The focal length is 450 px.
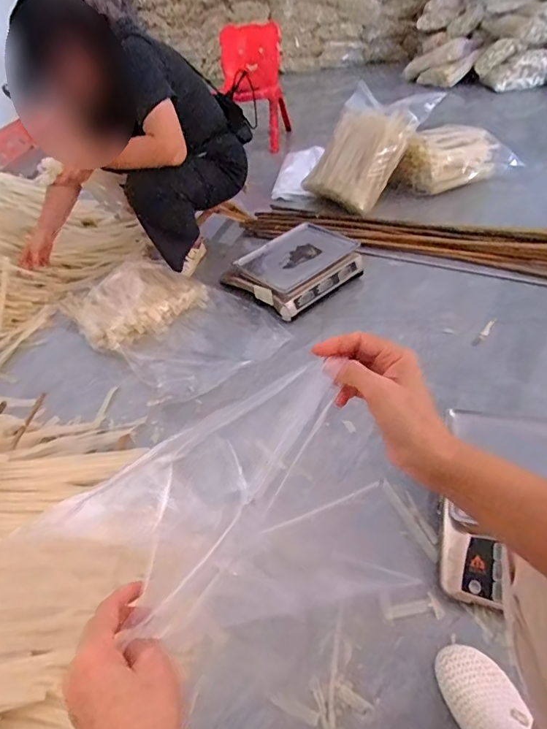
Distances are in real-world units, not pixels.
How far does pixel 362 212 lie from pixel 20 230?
4.028ft

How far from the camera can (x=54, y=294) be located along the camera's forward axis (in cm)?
146.6

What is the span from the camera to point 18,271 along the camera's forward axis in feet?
4.69

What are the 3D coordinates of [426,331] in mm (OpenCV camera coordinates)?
(411, -90, 1227)

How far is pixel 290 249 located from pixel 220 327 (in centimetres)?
33.6

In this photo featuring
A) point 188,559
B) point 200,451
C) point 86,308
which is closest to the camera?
point 188,559

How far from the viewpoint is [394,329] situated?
4.126ft

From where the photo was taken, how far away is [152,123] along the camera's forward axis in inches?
47.85

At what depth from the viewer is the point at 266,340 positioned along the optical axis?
123.3 cm

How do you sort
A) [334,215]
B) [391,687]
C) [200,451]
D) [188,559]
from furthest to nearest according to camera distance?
1. [334,215]
2. [200,451]
3. [188,559]
4. [391,687]

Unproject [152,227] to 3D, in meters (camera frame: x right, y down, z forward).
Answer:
(-0.375, -0.424, 1.393)

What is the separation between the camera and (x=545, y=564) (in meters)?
0.34

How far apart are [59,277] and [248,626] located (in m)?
1.26

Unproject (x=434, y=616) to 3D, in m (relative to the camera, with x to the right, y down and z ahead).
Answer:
(0.257, 0.402, 0.731)

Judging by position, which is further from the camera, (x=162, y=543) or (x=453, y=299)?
(x=453, y=299)

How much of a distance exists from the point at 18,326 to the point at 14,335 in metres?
0.03

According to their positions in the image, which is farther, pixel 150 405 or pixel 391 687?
pixel 150 405

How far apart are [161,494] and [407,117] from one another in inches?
60.10

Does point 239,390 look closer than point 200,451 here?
No

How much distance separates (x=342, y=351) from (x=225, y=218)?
54.65 inches

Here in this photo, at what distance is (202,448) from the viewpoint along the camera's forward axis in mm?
1061

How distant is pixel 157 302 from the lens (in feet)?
4.10

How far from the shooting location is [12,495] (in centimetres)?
84.4
